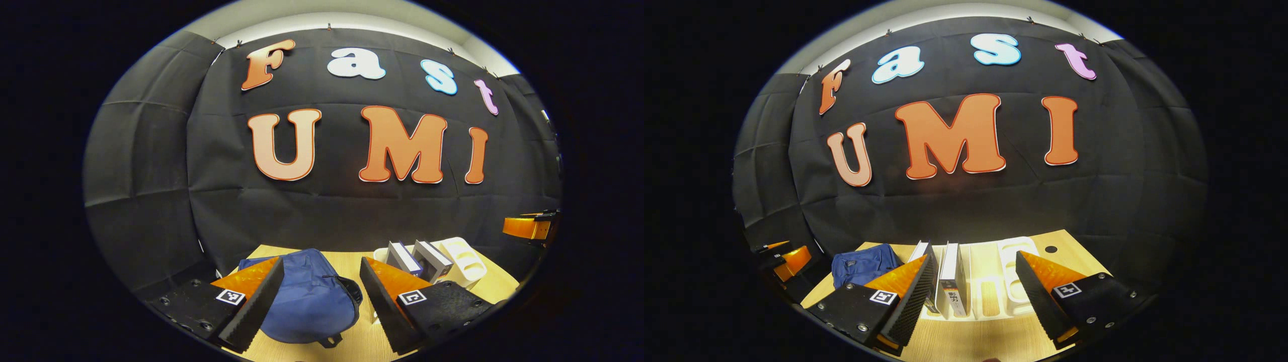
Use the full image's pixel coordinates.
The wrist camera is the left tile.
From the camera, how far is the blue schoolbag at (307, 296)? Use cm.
Depth: 32.4 cm.
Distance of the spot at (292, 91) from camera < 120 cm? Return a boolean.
true
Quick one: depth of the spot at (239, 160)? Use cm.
The depth is 64.2 cm.
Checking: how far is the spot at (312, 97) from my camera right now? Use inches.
20.5 in.
